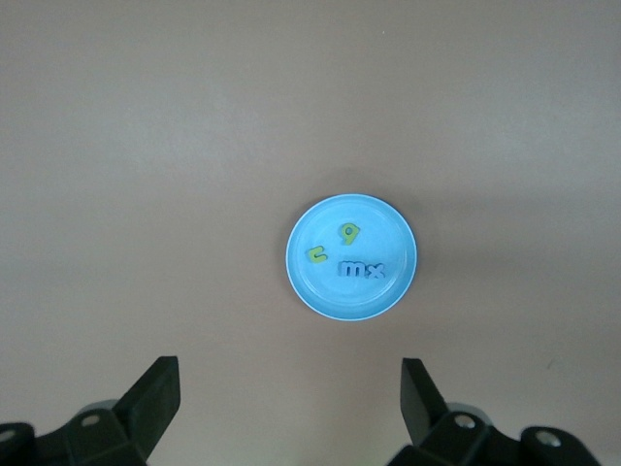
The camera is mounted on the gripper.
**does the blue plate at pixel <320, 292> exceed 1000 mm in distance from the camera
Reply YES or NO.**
NO

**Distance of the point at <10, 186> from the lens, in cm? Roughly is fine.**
About 58 cm from the camera.

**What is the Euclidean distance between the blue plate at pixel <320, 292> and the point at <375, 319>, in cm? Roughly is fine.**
Approximately 10 cm.

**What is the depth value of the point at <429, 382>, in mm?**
That's 127 mm.

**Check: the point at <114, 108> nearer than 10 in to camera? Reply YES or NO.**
NO

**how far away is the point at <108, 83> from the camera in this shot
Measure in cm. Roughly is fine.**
It's roughly 56 cm from the lens.

